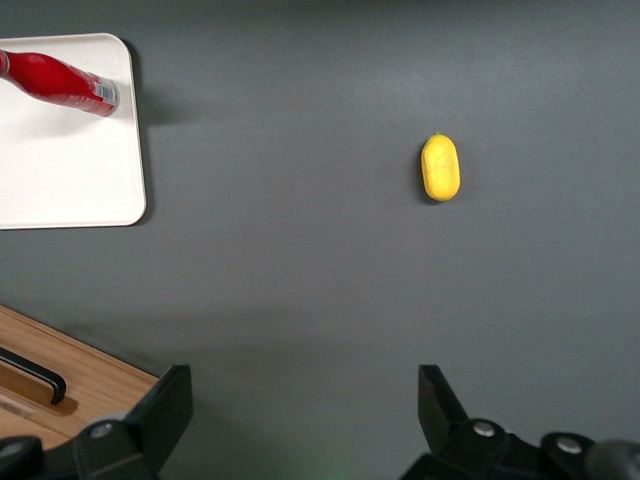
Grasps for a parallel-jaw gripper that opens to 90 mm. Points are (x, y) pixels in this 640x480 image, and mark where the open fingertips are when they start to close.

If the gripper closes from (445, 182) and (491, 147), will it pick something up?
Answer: No

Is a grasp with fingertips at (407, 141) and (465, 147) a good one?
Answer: Yes

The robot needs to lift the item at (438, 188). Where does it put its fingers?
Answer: [[412, 172], [460, 164]]

